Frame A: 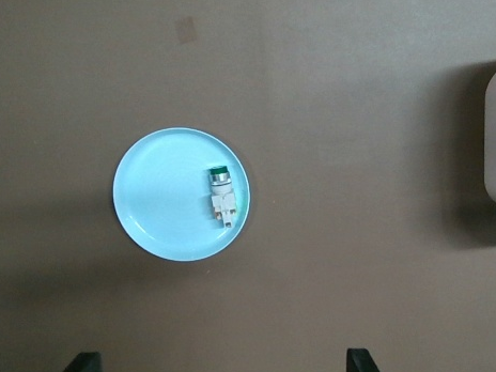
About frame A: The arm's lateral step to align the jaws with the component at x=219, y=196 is 3.3 cm to the left.
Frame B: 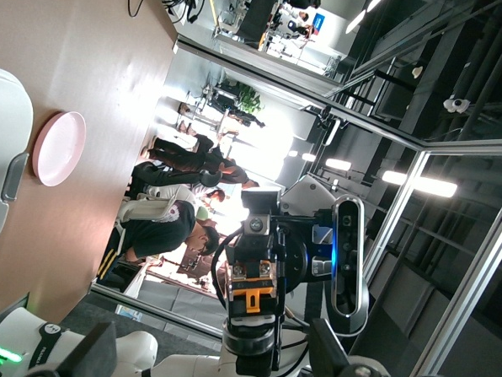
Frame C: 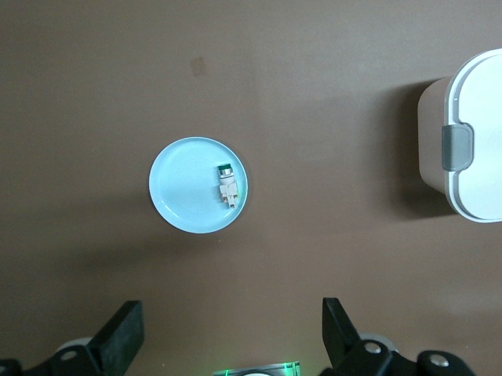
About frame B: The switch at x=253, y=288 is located 16.4 cm from the end effector's fingertips.
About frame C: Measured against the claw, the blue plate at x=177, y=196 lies left.
